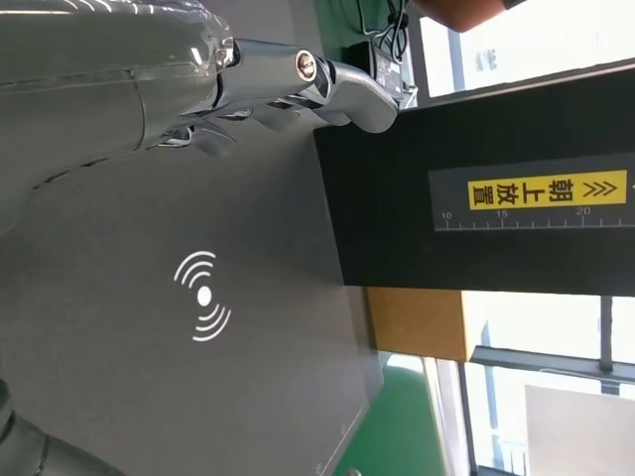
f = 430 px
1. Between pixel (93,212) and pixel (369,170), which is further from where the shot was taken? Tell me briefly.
Pixel (369,170), by depth.
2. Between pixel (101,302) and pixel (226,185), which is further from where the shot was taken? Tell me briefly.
Pixel (226,185), by depth.
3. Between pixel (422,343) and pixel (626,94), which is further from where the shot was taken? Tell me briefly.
Pixel (422,343), by depth.
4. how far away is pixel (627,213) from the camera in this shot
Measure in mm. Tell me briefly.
About 279 mm from the camera.
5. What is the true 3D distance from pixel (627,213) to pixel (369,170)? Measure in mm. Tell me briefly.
Approximately 171 mm.
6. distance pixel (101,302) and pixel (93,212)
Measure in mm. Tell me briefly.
Around 37 mm, point to point.
